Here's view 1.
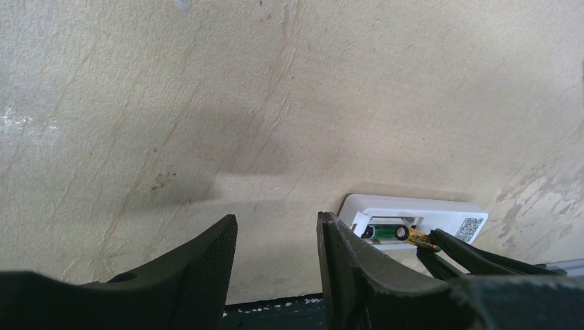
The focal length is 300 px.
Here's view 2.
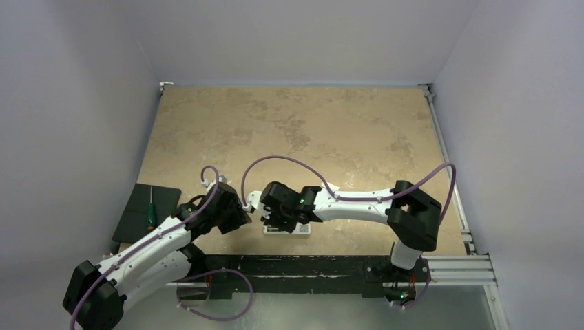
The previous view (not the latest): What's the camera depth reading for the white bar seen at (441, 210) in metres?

0.225 m.

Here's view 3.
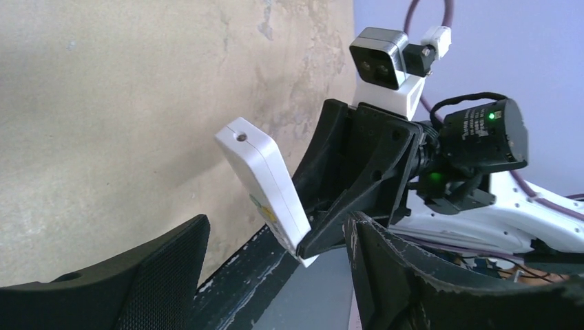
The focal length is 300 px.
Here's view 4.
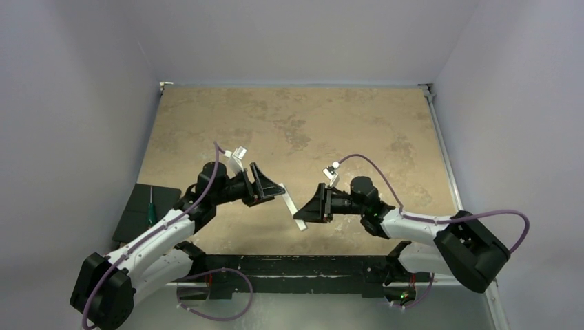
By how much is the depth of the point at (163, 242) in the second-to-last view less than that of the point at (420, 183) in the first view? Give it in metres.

0.130 m.

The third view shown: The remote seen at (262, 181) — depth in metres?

0.152 m.

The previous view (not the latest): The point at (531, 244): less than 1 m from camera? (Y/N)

Y.

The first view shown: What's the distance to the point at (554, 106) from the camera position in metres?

0.260 m.

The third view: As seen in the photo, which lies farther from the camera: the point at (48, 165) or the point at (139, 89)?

The point at (139, 89).

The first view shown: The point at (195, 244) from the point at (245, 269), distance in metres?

0.105 m.

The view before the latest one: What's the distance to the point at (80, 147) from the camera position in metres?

0.201 m.

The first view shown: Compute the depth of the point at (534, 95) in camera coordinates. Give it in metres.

0.240 m.

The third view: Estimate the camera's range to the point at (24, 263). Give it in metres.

0.179 m.

